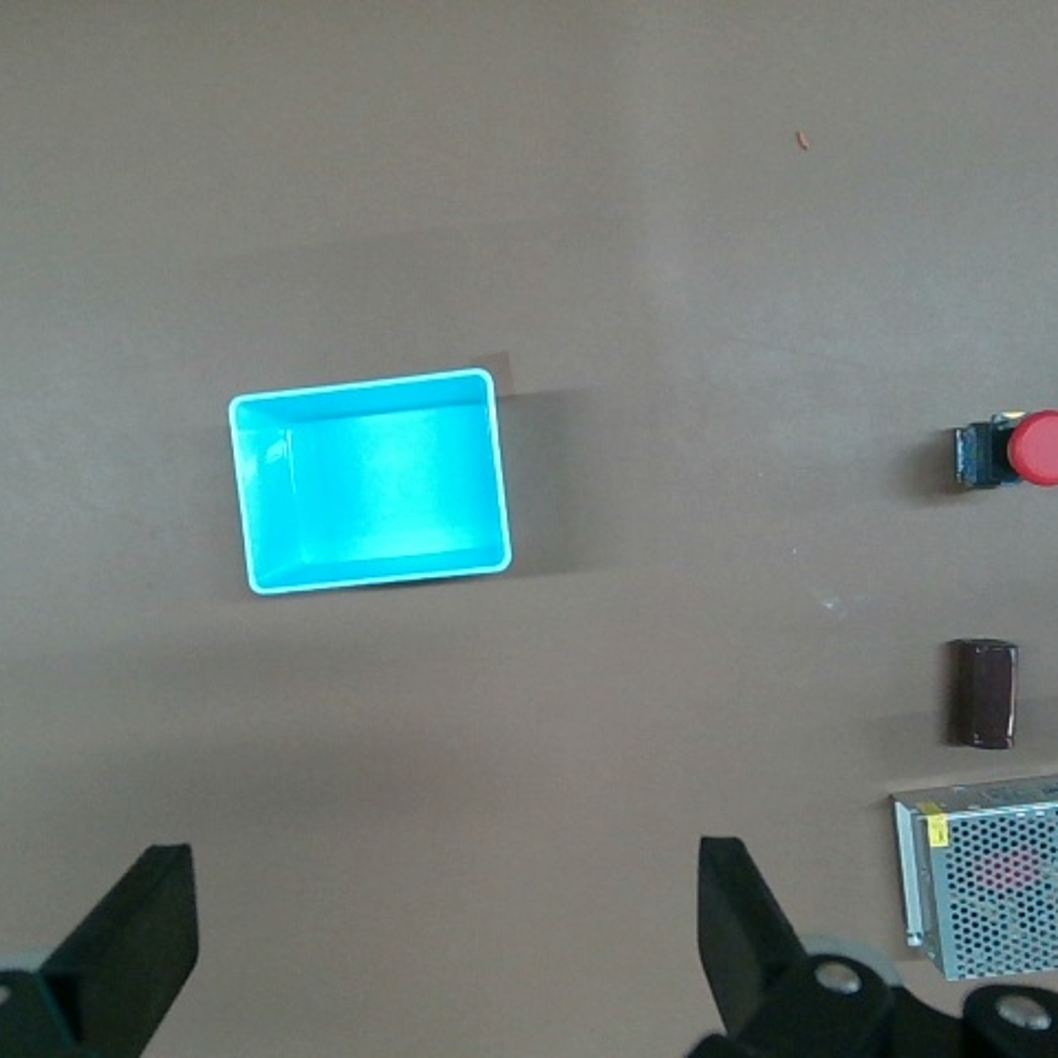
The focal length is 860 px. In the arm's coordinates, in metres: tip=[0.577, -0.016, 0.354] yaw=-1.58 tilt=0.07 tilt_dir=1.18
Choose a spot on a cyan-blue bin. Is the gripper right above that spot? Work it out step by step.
Cyan-blue bin: pixel (369, 479)
Going straight down, the gripper lands at: (530, 603)
Gap right in the image ≈ -0.098 m
Gap up in the image ≈ 0.078 m
Image right, in the arm's axes = (cos(yaw), sin(yaw)) = (cos(-1.58), sin(-1.58)) = (-0.009, -1.000)
Image up, in the arm's axes = (-sin(yaw), cos(yaw)) = (1.000, -0.009)
Move = gap right × image right + gap up × image up = -0.098 × (-0.009, -1.000) + 0.078 × (1.000, -0.009) = (0.079, 0.097) m
Goal = tip + move = (0.577, -0.016) + (0.079, 0.097) = (0.656, 0.081) m
Length of the move = √(0.079² + 0.097²) = 0.125 m
Lined up (within 0.02 m)? 0.125 ≥ 0.02, so no
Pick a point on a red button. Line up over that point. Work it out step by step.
Red button: pixel (1050, 446)
Going straight down, the gripper lands at: (530, 603)
Gap right in the image ≈ 0.270 m
Gap up in the image ≈ 0.087 m
Image right, in the arm's axes = (cos(yaw), sin(yaw)) = (cos(-1.58), sin(-1.58)) = (-0.009, -1.000)
Image up, in the arm's axes = (-sin(yaw), cos(yaw)) = (1.000, -0.009)
Move = gap right × image right + gap up × image up = 0.270 × (-0.009, -1.000) + 0.087 × (1.000, -0.009) = (0.085, -0.271) m
Goal = tip + move = (0.577, -0.016) + (0.085, -0.271) = (0.662, -0.287) m
Length of the move = √(0.085² + (-0.271)²) = 0.284 m
Lined up already (within 0.02 m)? 0.284 ≥ 0.02, so no
